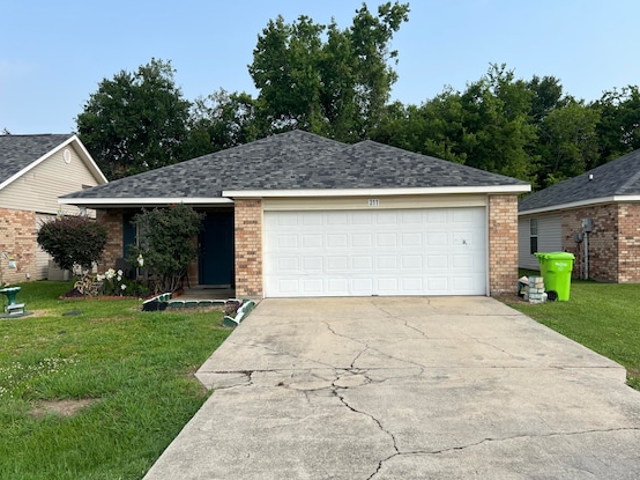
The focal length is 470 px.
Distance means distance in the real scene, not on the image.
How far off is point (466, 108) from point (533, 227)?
1043 centimetres

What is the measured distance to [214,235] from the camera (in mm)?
13477

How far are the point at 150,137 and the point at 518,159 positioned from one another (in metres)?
24.3

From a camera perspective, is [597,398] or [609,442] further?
[597,398]

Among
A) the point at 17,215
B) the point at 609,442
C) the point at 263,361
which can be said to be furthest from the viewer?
the point at 17,215

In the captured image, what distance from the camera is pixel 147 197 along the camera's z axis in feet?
40.4

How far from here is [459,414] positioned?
4.11 m

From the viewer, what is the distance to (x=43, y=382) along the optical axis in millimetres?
5247

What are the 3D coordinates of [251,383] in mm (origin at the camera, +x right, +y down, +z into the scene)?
(-744, 1552, 5131)

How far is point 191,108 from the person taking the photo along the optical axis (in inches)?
1390

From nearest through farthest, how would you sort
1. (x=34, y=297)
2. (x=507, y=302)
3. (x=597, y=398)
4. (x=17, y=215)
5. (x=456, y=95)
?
(x=597, y=398)
(x=507, y=302)
(x=34, y=297)
(x=17, y=215)
(x=456, y=95)

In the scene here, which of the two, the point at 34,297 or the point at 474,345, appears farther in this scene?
the point at 34,297

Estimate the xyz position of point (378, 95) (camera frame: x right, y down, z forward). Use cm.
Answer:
(416, -1029, 3372)

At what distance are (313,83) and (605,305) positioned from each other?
25030 millimetres

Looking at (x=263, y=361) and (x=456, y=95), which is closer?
(x=263, y=361)

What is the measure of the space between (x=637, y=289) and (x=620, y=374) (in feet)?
27.4

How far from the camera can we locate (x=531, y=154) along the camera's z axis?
32417mm

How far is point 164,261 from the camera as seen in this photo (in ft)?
37.0

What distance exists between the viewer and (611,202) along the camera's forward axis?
13578 mm

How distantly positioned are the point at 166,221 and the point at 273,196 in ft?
8.61

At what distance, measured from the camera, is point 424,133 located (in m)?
27.7

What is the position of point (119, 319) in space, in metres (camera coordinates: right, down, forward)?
(-3.77, 1.50, 8.95)

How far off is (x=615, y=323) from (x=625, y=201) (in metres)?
6.81
